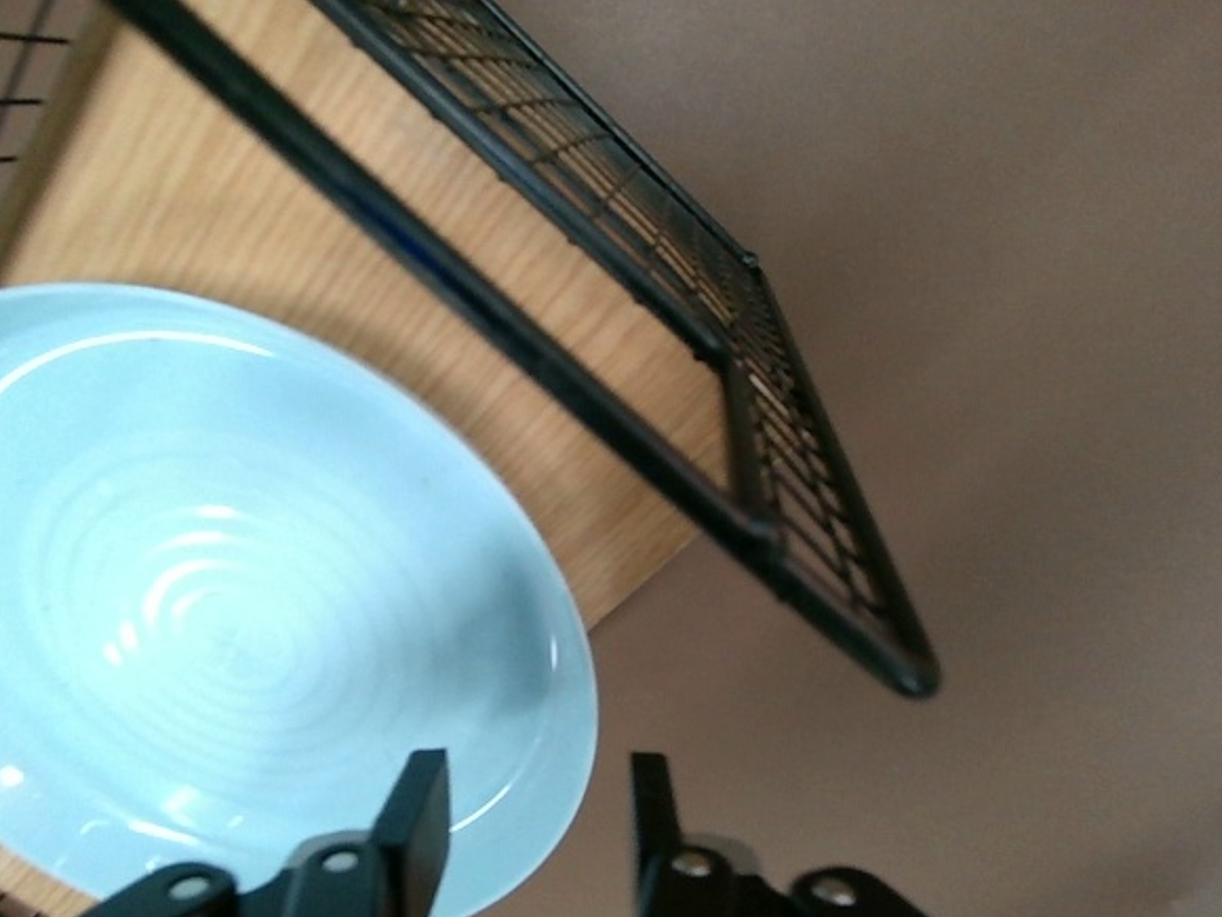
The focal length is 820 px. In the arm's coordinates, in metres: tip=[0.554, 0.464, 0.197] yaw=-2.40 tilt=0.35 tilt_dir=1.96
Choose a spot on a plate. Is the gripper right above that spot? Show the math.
Plate: pixel (224, 578)
Spot straight below the gripper: (563, 717)
Gap right in the image ≈ -0.086 m
Gap up in the image ≈ 0.023 m
Image right, in the arm's axes = (cos(yaw), sin(yaw)) = (cos(-2.40), sin(-2.40)) = (-0.737, -0.675)
Image up, in the arm's axes = (-sin(yaw), cos(yaw)) = (0.675, -0.737)
Move = gap right · image right + gap up · image up = -0.086 · (-0.737, -0.675) + 0.023 · (0.675, -0.737) = (0.079, 0.041) m
Target = tip + move = (0.554, 0.464) + (0.079, 0.041) = (0.633, 0.505) m
Length of the move = √(0.079² + 0.041²) = 0.089 m
Lined up (within 0.02 m)? 0.089 ≥ 0.02, so no
